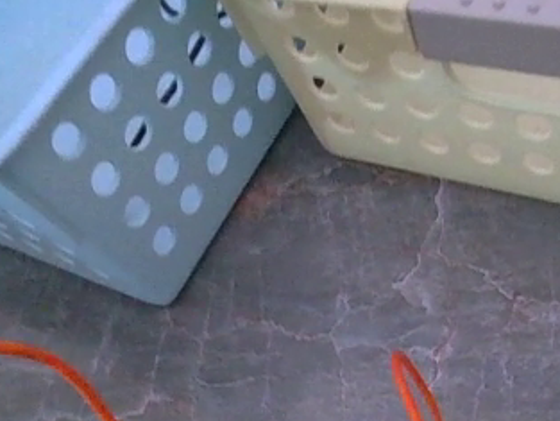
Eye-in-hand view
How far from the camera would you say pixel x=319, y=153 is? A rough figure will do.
Looks like 24 cm.

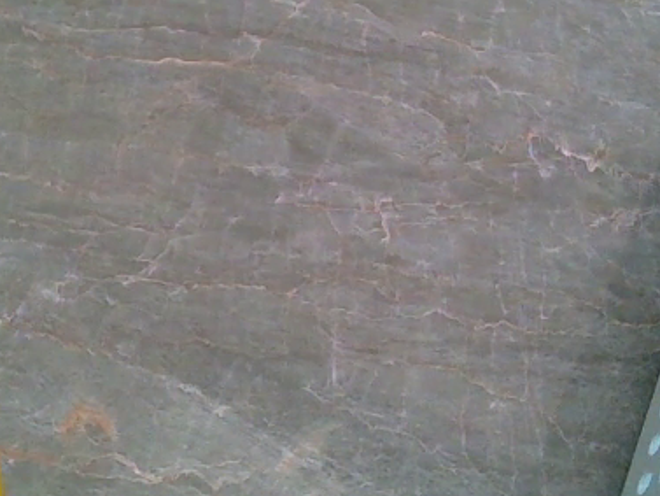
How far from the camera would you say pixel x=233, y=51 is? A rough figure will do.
Looks like 33 cm.

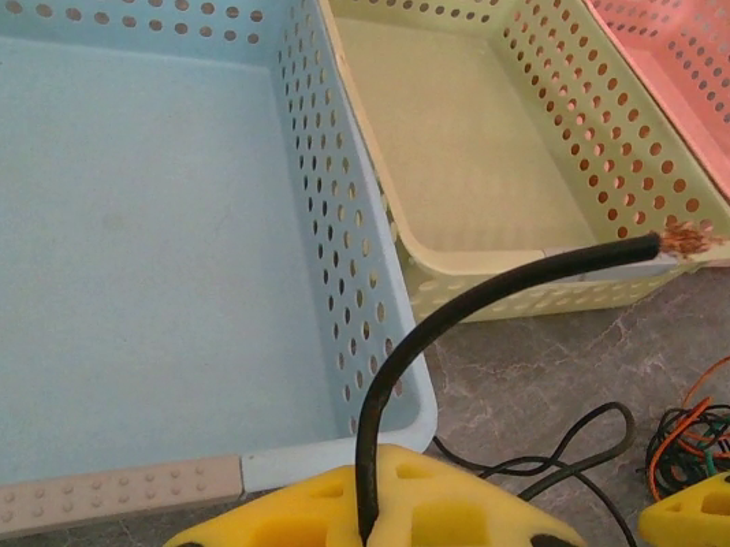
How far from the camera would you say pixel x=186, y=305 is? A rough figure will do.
Looks like 25 cm.

